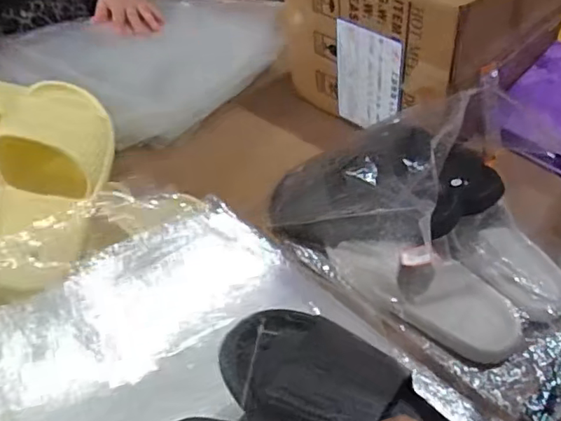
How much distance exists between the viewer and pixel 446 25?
62.7 cm

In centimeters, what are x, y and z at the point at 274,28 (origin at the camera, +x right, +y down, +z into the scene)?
(0.0, -30.4, 96.7)

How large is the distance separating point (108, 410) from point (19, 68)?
0.608m

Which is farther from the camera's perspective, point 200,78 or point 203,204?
point 200,78

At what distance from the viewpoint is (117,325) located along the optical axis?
559mm

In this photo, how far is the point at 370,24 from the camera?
71.2cm

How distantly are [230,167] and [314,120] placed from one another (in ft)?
0.498

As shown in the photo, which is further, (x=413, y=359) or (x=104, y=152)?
(x=104, y=152)

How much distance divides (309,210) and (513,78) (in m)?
0.417

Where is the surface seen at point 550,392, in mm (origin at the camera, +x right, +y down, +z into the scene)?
(287, 194, 531)

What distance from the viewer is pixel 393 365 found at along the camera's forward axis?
1.384ft

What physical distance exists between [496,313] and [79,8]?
100.5 centimetres

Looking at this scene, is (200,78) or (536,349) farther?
(200,78)

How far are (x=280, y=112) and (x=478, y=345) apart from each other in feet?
1.522

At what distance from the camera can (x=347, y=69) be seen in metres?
0.781

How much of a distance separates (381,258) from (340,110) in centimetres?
31.4

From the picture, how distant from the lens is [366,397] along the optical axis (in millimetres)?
389

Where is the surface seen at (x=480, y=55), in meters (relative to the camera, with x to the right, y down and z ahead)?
(0.259, -0.198, 0.682)

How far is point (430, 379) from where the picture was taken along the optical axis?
522 mm

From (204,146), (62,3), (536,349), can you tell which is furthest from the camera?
(62,3)

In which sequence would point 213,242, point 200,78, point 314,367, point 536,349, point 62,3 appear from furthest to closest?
point 62,3
point 200,78
point 213,242
point 536,349
point 314,367

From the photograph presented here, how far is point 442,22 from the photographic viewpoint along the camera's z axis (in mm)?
630

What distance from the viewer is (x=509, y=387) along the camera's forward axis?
0.536 meters
